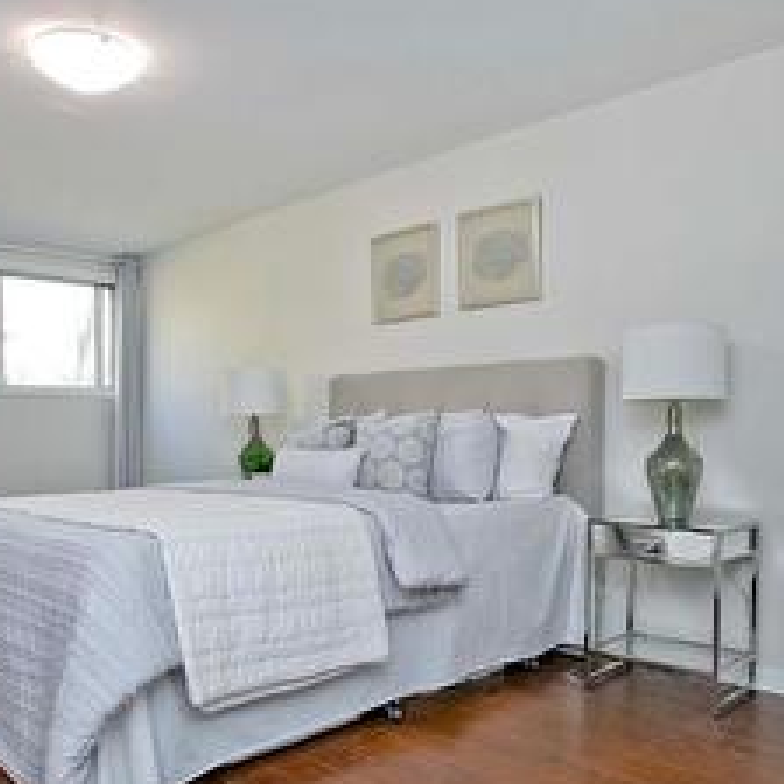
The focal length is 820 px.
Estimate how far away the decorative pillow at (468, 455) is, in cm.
349.0
